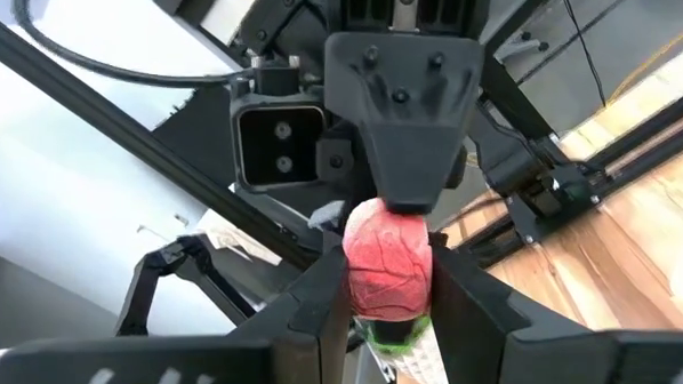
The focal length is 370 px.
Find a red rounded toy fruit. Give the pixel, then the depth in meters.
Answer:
[386, 264], 0.098 meters

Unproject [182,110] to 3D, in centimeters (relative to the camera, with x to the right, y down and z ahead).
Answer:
(-132.8, -68.3, 314.4)

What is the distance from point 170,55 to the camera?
3.302 meters

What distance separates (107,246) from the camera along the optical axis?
10.418 feet

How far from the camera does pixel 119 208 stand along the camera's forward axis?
9.720ft

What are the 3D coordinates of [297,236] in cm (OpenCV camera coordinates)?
(-7.4, 7.5, 63.2)

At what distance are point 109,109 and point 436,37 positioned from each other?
1.789 ft

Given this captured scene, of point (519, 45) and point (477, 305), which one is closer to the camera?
point (477, 305)

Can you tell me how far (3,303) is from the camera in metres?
3.216

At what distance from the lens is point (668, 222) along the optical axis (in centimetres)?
43.1

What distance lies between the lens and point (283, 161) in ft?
0.583

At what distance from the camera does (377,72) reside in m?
0.139

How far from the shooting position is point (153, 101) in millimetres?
3209

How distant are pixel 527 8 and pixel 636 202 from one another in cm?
63.2

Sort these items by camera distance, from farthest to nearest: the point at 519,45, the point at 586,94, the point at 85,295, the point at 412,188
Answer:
the point at 85,295, the point at 519,45, the point at 586,94, the point at 412,188

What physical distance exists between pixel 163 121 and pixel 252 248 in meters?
1.778

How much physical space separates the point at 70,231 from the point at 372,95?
12.337 feet

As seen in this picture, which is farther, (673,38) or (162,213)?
(162,213)
